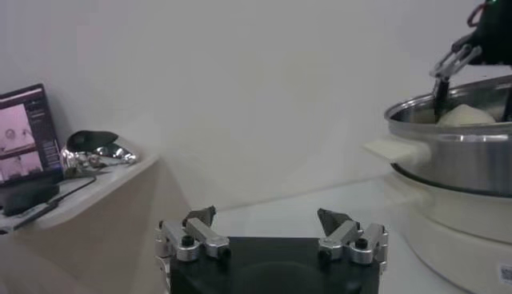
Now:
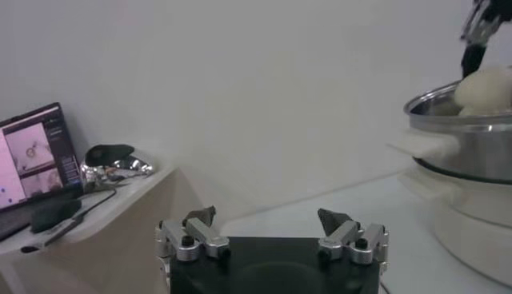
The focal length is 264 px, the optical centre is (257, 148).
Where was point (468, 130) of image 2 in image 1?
[440, 139]
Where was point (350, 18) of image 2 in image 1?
[342, 21]
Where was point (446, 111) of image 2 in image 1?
[425, 119]
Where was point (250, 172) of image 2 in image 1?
[234, 167]
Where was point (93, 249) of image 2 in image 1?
[71, 236]
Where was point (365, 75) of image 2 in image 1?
[353, 78]
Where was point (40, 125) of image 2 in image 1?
[21, 106]
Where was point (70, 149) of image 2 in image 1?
[51, 133]
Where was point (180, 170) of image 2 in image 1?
[163, 162]
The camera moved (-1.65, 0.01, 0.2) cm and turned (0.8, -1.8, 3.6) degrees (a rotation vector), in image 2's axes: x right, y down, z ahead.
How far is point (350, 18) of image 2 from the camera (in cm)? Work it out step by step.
Same point in image 1: (342, 21)
Lens distortion: small
With the camera's turn undone = (342, 21) rotated by (-0.8, 1.8, -3.6) degrees = (343, 19)
Shift in x = 343 - 350 = -7 px, too small to triangulate
Depth by eye ≈ 61.6 cm
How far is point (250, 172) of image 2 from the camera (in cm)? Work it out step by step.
Same point in image 1: (234, 167)
Lens distortion: small
With the camera's turn undone = (234, 167) rotated by (-0.8, 1.8, -3.6) degrees = (244, 172)
Shift in x = 244 - 250 = -6 px, too small to triangulate
Depth by eye ≈ 72.6 cm
